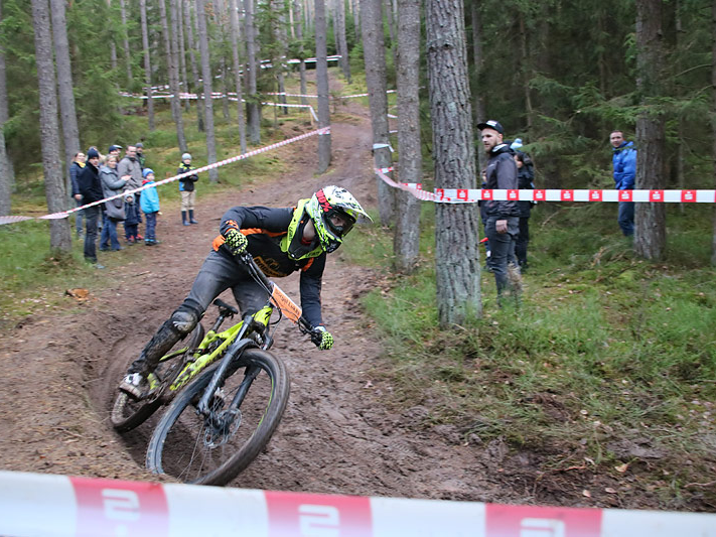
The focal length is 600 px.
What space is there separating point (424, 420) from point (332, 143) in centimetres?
2417

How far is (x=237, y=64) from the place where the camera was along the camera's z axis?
27566mm

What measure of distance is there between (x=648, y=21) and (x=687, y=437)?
768cm

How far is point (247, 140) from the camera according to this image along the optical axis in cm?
3027

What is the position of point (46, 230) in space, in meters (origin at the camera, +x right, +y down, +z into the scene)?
(-8.22, -1.01, 15.89)

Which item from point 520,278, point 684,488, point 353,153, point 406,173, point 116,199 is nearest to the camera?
point 684,488

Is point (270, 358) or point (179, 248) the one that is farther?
point (179, 248)

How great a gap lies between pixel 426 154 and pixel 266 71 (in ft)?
40.7

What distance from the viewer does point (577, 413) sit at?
215 inches

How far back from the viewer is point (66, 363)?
6.60m

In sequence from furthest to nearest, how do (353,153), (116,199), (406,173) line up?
(353,153), (116,199), (406,173)

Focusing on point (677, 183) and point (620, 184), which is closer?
point (620, 184)

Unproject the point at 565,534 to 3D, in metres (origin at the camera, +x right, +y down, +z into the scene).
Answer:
(0.86, 1.10, 2.50)

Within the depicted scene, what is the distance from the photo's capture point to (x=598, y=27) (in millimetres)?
14085

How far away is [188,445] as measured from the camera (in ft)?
16.8

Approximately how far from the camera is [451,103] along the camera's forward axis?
6.57 m

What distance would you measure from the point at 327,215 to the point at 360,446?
2092mm

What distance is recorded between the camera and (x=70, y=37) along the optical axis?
61.9 feet

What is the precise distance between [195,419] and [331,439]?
4.08 feet

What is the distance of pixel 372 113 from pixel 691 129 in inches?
266

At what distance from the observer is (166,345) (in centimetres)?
537

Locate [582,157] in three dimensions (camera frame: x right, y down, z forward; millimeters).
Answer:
(4623, -2281, 12504)
